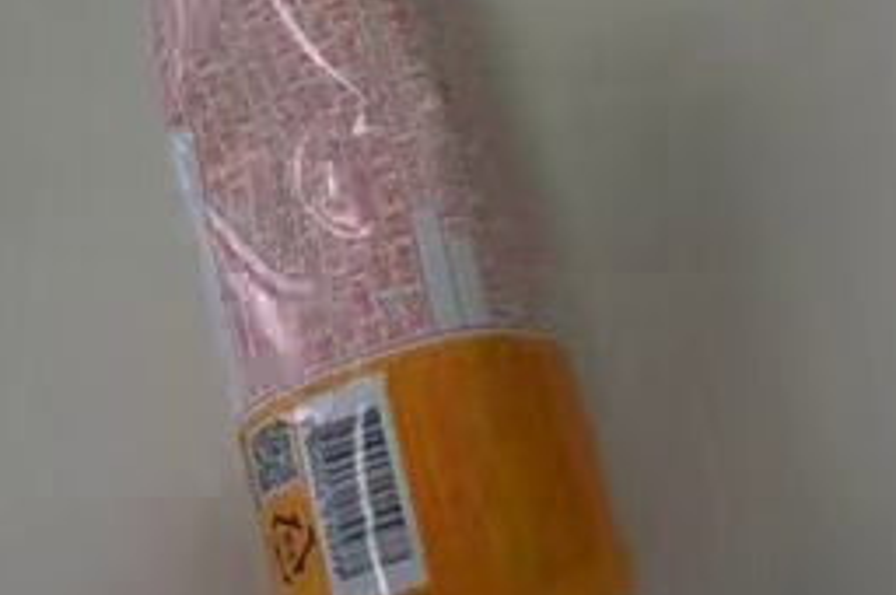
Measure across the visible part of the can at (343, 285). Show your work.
Physical span ≈ 4.9 cm
Edge pixels: (223, 317), (538, 234)
Apparent span = √((538 - 223)² + (317 - 234)²) = 326 px
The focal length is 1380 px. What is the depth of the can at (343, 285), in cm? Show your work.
Depth = focal length · physical span / apparent span = 1380 · 4.9 / 326 = 20.7 cm
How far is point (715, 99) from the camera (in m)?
0.264
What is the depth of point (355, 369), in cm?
19.3
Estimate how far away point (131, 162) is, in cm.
25.4
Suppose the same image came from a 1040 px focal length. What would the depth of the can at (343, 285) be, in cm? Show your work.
Depth = focal length · physical span / apparent span = 1040 · 4.9 / 326 = 15.6 cm
